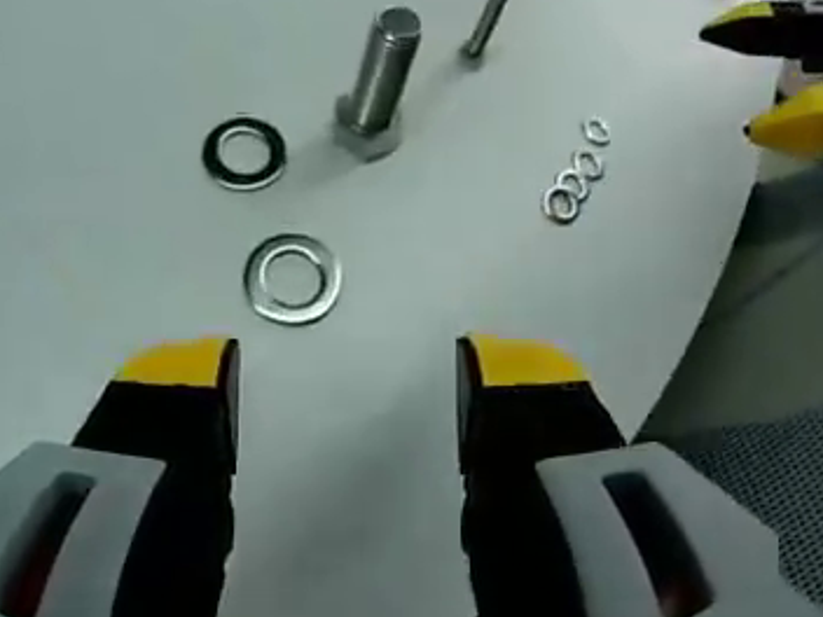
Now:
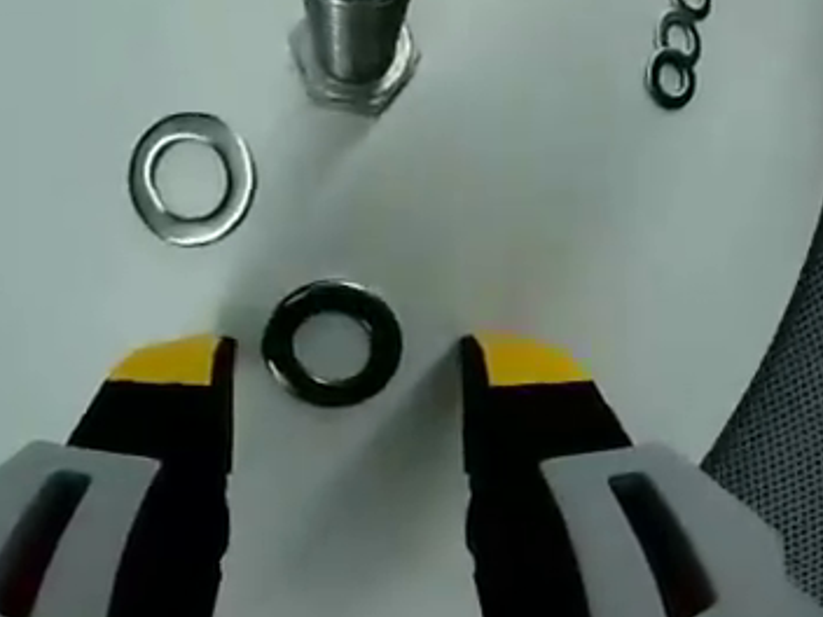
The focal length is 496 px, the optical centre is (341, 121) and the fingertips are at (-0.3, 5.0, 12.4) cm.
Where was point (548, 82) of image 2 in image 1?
[475, 183]
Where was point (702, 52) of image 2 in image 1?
[589, 199]
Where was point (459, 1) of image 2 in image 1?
[434, 127]
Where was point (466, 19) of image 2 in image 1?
[435, 137]
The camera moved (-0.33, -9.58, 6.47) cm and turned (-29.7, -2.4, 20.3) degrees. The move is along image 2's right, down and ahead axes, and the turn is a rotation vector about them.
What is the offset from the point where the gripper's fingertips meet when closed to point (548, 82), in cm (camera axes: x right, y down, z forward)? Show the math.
Same point in image 1: (475, 183)
Lens distortion: small
Corrected for the turn = (475, 183) rotated by (29.7, 2.4, -20.3) degrees = (478, -144)
Shift in y = -144 - 82 = -226 px
Pixels from centre = -144 - 121 = -265 px
Depth = (focal length * move down - pixels from centre * move ahead) / shift = (496 * (-9.58) - (-265) * 6.47) / (-226) = (-4751.68 - (-1714.55)) / (-226) = -3037.13 / (-226) = 13.4 cm
Right of the camera ≈ 6.0 cm
Down from the camera ≈ -1.1 cm
Offset = (right, down, depth) - fingertips = (6.0, -1.1, 13.4) - (-0.3, 5.0, 12.4) = (6.3, -6.1, 1.0) cm
If I closed now, would that point be between the fingertips? no
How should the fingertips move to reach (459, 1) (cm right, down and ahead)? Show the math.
Same point in image 1: (434, 127)
Lens distortion: small
Corrected for the turn = (434, 127) rotated by (29.7, 2.4, -20.3) degrees = (417, -195)
Shift in y = -195 - 1 = -196 px
Pixels from centre = -195 - 121 = -316 px
Depth = (focal length * move down - pixels from centre * move ahead) / shift = (496 * (-9.58) - (-316) * 6.47) / (-196) = (-4751.68 - (-2044.52)) / (-196) = -2707.16 / (-196) = 13.8 cm
Right of the camera ≈ 3.4 cm
Down from the camera ≈ -3.5 cm
Offset = (right, down, depth) - fingertips = (3.4, -3.5, 13.8) - (-0.3, 5.0, 12.4) = (3.7, -8.5, 1.4) cm
If I closed now, would that point be between the fingertips? no
